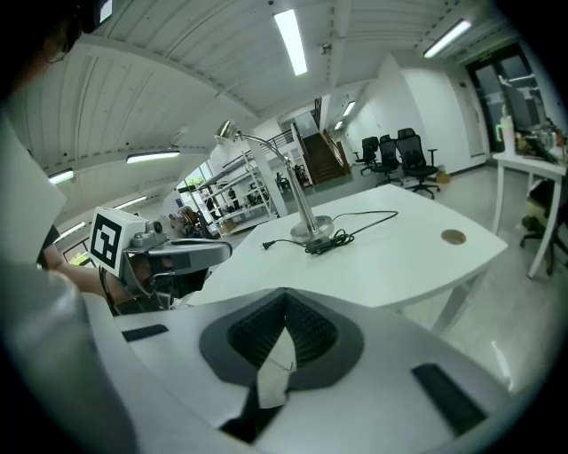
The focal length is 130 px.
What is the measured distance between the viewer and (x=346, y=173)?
4.744 m

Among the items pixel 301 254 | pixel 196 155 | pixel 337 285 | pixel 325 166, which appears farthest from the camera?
pixel 325 166

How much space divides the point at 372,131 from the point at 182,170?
6.862 metres

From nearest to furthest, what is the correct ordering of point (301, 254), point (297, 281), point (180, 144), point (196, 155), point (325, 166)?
point (297, 281) → point (301, 254) → point (180, 144) → point (196, 155) → point (325, 166)

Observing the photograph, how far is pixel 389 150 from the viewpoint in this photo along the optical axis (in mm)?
2326

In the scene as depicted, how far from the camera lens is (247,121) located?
3.027 metres

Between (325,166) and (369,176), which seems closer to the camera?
(369,176)

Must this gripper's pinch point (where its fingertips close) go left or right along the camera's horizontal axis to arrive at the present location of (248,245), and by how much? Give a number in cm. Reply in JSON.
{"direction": "left", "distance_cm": 16.5}

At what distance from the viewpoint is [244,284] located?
34.2 cm

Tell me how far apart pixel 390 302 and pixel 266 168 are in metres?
3.831

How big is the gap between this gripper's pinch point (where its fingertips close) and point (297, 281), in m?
0.195

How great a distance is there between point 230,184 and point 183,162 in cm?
211.6

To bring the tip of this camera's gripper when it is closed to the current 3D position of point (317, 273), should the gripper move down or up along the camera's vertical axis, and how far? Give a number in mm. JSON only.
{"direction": "down", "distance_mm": 57}

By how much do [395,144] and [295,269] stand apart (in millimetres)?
2938

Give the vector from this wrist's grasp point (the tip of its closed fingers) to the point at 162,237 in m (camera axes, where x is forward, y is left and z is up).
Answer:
(0.058, 0.183, 0.032)

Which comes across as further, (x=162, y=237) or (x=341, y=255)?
(x=341, y=255)

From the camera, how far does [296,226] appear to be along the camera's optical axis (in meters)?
0.488

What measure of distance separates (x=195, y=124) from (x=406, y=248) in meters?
3.727

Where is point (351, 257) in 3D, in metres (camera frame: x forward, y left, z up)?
(0.279, -0.151, -0.077)

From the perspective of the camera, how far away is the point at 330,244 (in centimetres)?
31.4

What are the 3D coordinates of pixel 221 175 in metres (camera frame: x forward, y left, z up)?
(3.610, 1.875, 1.436)

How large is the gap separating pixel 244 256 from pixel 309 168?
521.9cm

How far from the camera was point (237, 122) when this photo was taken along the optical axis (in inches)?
118.43

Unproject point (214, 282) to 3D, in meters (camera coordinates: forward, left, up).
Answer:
(0.404, 0.240, -0.200)

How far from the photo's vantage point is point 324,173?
204.87 inches

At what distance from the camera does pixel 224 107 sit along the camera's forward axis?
215.8cm

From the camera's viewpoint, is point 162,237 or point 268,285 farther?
point 268,285
